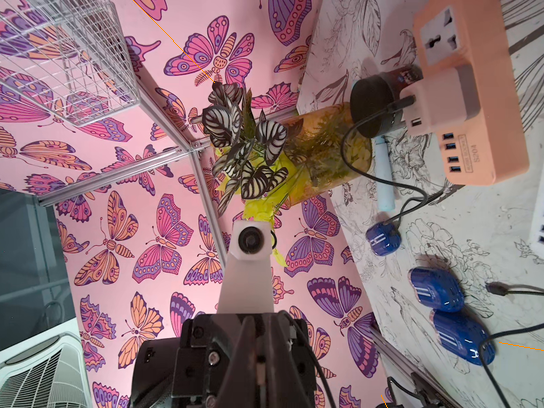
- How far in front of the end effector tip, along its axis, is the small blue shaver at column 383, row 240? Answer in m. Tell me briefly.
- It's 0.281 m.
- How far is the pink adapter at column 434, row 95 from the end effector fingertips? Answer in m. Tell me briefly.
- Distance is 0.207 m.
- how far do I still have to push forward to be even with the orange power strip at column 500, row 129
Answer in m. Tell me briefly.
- About 0.130 m along the axis.
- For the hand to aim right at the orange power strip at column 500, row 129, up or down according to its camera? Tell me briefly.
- Direction: up.
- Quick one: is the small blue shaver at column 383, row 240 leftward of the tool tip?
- no
